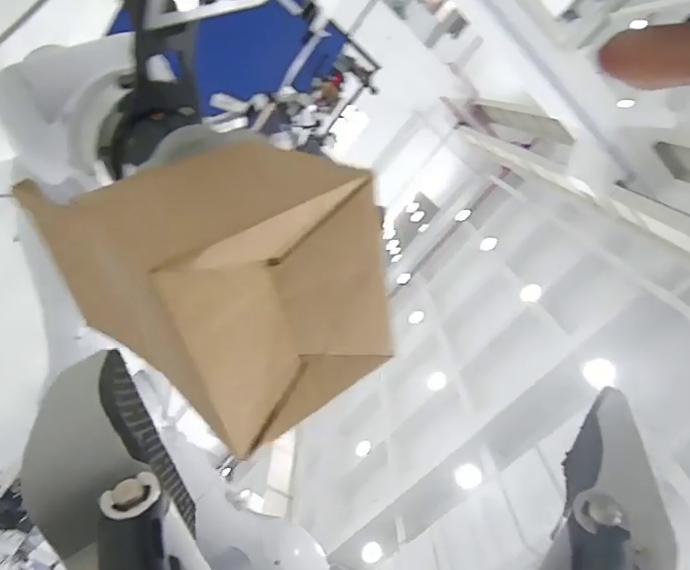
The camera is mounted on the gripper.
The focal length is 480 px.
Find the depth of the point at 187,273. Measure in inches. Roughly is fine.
Maybe 5 in.

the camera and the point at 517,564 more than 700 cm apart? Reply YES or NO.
NO

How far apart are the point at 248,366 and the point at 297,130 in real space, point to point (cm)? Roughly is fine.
approx 224 cm

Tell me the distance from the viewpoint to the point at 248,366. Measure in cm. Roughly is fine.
It's 16 cm away.

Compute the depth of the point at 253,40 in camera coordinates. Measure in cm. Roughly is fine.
Maybe 104 cm.

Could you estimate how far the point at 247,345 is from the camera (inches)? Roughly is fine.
Approximately 6 in.

